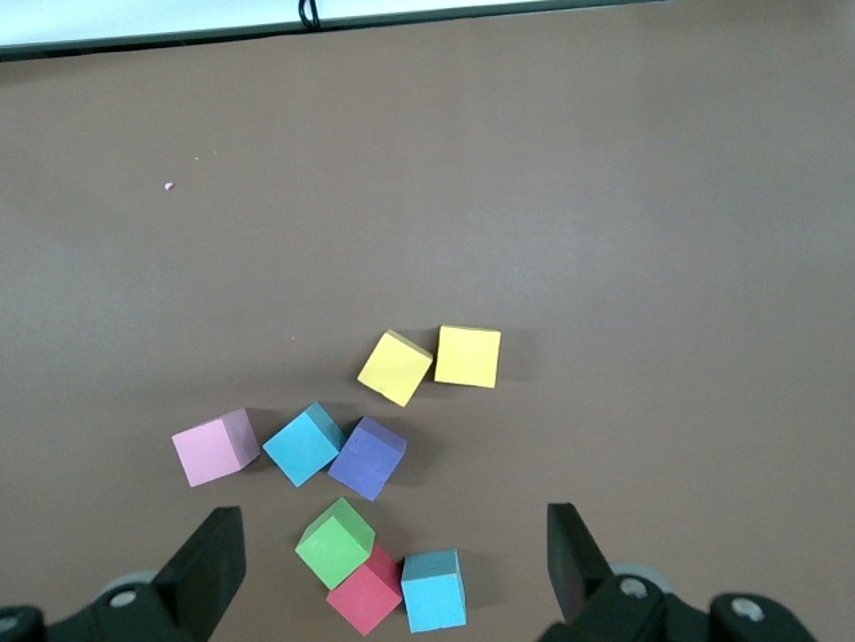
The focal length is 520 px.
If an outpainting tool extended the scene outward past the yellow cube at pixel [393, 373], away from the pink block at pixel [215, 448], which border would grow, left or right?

right

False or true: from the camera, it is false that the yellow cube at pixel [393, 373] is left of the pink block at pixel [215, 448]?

true

